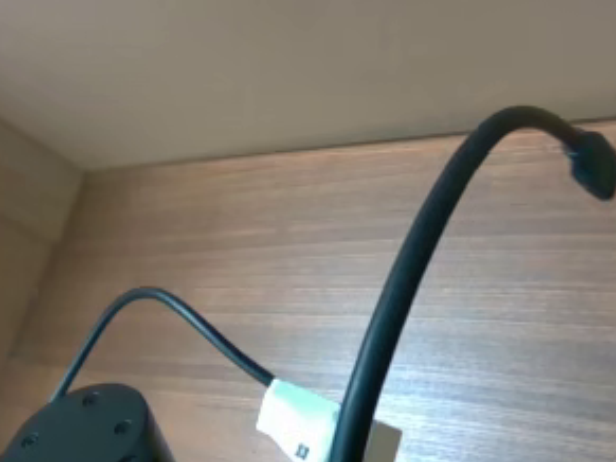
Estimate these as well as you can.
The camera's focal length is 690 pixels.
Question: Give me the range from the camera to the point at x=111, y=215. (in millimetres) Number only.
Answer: 909

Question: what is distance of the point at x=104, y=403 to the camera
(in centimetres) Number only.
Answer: 27.4

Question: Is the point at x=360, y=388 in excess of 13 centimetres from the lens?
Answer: Nope

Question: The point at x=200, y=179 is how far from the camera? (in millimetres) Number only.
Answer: 825

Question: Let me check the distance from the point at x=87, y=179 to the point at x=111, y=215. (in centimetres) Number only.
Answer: 11.1

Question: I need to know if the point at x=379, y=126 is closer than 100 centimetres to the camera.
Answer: Yep

